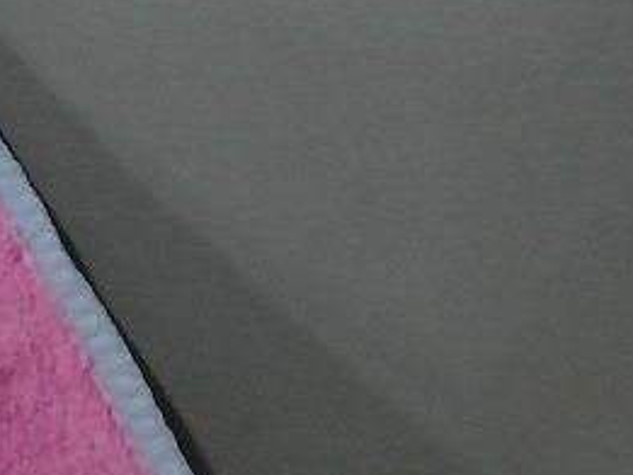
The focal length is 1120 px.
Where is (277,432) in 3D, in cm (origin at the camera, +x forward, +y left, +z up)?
(19.3, 0.7, -3.4)

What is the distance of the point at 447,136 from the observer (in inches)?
7.43

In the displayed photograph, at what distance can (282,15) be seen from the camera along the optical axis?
0.193 m

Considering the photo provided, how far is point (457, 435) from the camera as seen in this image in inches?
7.42

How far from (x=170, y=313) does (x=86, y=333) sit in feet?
0.050

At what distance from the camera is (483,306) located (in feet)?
0.616

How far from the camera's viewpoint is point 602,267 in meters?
0.185

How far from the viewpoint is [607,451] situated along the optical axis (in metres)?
0.185

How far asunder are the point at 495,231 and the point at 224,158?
0.048 metres

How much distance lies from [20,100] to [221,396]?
6.4 cm

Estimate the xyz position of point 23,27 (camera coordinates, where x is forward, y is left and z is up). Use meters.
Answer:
(0.200, 0.053, 0.038)

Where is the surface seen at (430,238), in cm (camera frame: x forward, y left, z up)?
(18.9, -1.9, 0.0)

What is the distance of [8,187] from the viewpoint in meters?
0.198

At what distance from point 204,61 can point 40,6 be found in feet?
0.106

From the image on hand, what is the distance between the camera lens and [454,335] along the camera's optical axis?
189 mm

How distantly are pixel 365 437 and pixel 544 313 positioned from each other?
0.036 meters

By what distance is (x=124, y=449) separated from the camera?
7.64 inches
